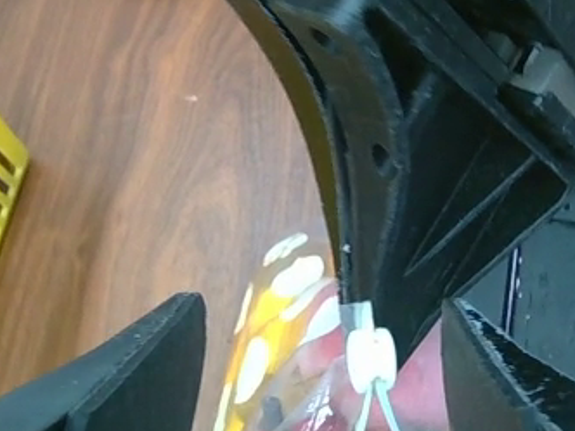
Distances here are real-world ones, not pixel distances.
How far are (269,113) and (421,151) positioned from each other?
1.123 ft

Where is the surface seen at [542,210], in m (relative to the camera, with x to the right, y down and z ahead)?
(0.071, -0.001, 0.181)

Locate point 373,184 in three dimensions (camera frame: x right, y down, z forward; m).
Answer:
(0.020, -0.007, 0.155)

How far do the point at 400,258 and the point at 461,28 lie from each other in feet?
0.21

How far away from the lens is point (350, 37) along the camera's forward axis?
0.12 meters

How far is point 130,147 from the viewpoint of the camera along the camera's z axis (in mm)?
494

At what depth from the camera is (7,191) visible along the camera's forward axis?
0.47 m

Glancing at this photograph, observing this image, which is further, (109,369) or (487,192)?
(487,192)

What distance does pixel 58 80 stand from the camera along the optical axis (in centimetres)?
51.7

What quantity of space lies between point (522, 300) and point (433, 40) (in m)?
0.33

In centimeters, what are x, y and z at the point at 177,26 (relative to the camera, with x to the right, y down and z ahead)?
(-8.2, -14.3, 51.7)

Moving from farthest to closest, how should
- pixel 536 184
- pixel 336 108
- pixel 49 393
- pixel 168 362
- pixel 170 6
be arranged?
pixel 170 6 → pixel 536 184 → pixel 336 108 → pixel 168 362 → pixel 49 393

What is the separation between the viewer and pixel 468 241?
0.607 ft

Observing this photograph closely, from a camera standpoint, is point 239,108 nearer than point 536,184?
No

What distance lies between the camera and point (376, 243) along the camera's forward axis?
0.537ft

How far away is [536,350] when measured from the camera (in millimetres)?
414

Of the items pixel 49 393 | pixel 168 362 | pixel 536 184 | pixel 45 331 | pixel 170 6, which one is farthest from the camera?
pixel 170 6

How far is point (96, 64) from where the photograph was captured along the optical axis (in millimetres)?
517

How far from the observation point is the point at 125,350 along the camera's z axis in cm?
11.1

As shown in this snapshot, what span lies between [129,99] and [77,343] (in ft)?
0.58

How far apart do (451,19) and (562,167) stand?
6.4 cm

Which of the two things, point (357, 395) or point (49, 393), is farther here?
point (357, 395)
